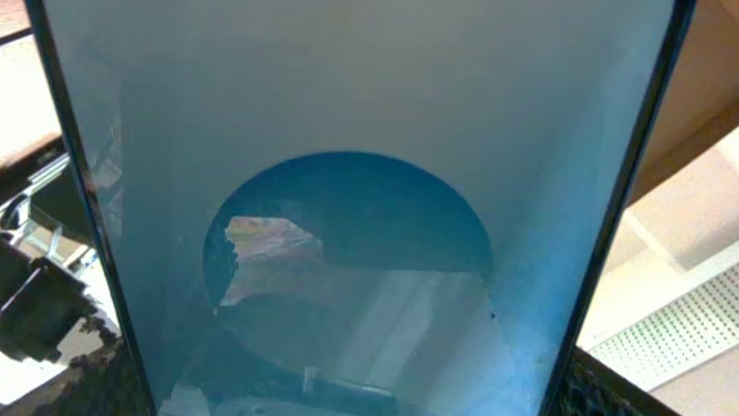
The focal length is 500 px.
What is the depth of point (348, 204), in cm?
6.9
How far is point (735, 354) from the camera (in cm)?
253.5
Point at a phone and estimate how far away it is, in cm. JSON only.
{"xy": [358, 87], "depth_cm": 6.1}
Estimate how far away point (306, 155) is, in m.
0.066
